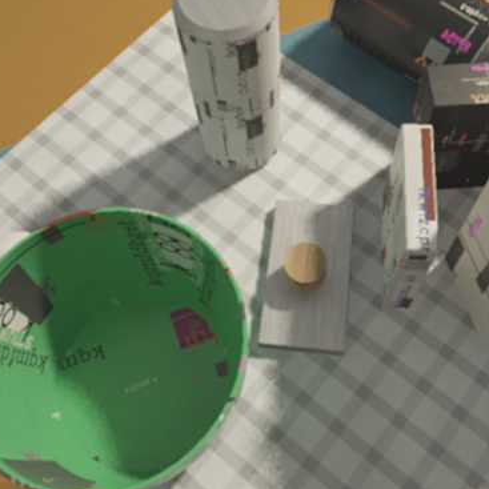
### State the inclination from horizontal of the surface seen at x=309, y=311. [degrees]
0

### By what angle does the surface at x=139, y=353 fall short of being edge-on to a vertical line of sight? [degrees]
90

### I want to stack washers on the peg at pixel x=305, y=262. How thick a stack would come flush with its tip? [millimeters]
19

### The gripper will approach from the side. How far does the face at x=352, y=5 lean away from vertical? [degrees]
27

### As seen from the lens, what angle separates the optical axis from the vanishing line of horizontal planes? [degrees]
67

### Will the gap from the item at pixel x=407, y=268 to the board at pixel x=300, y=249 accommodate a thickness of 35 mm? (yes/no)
no

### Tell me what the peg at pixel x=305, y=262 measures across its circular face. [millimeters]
25

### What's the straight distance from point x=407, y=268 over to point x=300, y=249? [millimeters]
71

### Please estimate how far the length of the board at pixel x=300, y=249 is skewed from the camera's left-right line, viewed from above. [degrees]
82

